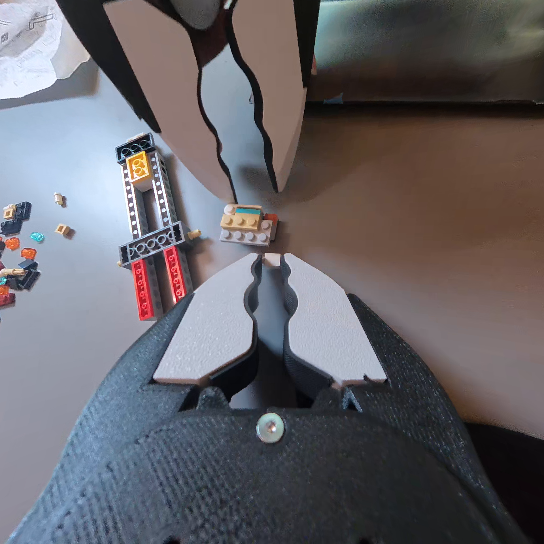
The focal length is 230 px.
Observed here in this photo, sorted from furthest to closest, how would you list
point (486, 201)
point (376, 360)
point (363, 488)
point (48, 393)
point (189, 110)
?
point (48, 393), point (486, 201), point (189, 110), point (376, 360), point (363, 488)

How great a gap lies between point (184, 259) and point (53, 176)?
0.562 ft

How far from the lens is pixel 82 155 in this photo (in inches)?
8.32

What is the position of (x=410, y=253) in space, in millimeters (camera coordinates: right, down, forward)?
(82, -11, 136)

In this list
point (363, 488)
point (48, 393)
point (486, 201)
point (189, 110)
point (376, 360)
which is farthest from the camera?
point (48, 393)

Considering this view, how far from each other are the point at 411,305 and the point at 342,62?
17.7cm

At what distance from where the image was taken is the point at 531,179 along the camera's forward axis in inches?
5.26

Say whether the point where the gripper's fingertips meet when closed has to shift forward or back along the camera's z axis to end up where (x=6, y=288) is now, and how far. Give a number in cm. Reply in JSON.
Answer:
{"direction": "forward", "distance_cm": 4.1}

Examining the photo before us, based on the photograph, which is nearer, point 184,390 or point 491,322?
point 184,390

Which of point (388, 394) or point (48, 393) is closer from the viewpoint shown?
point (388, 394)

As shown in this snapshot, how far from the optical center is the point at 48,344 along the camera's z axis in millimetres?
166

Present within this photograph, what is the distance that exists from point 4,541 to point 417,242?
30.4cm

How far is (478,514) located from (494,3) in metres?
0.275

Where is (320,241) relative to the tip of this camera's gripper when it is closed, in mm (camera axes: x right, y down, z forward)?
(32, -11, 4)

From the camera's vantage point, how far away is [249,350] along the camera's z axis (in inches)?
2.82

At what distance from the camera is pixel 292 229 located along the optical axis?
154 mm

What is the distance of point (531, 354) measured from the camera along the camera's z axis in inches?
4.44

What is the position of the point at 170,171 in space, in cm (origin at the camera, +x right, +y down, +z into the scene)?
(-8.3, -8.2, 18.7)

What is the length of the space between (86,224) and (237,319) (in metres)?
0.186

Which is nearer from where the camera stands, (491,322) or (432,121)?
(491,322)

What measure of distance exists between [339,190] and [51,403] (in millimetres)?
242

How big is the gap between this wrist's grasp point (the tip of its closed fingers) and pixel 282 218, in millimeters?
33

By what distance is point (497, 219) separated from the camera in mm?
132

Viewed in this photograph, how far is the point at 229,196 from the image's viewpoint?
0.140m

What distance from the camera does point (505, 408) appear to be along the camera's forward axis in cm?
10.9

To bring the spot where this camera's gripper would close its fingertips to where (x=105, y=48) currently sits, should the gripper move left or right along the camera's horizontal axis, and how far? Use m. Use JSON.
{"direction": "left", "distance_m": 0.064}

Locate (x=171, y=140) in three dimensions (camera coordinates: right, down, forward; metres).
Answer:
(-0.049, -0.064, 0.112)
